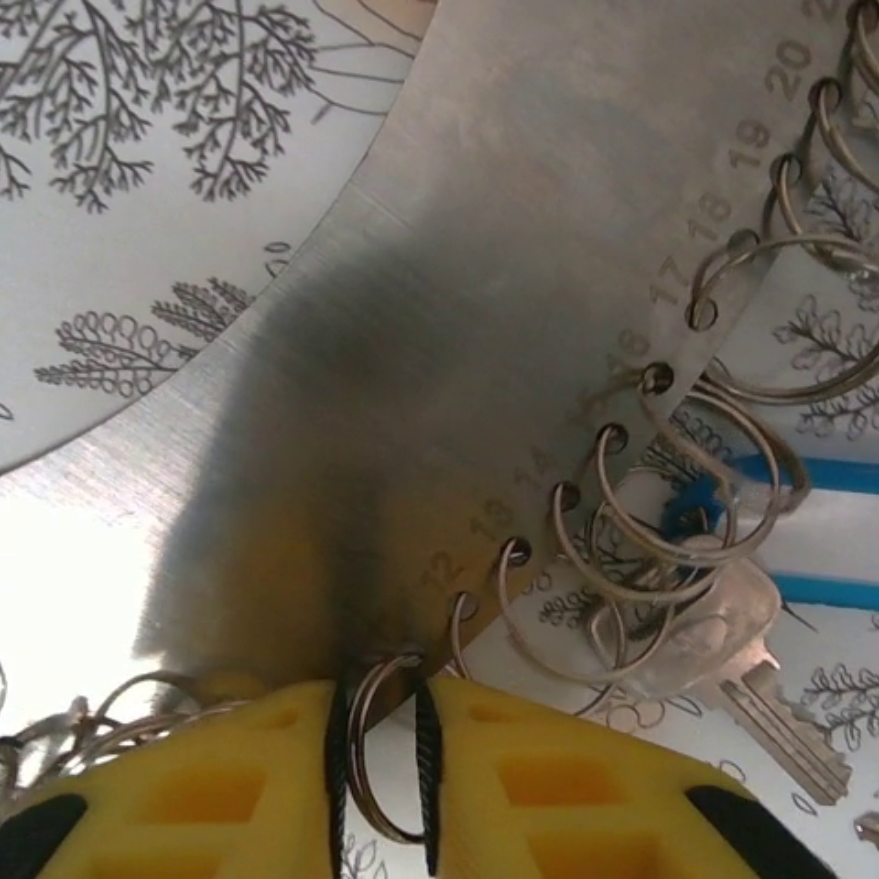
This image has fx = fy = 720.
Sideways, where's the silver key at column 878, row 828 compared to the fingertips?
3.1 in to the right
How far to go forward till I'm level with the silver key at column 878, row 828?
0.2 in
